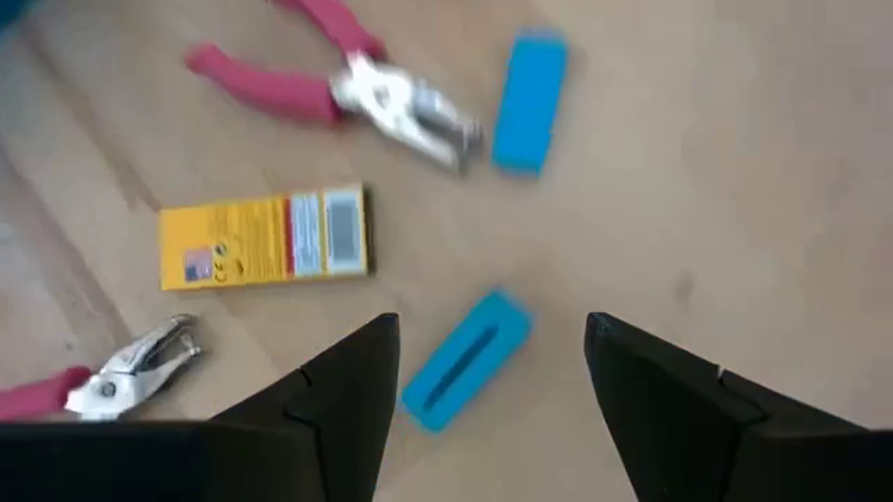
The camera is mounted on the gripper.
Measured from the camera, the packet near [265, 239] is nineteen centimetres away.
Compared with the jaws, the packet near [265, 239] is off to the left.
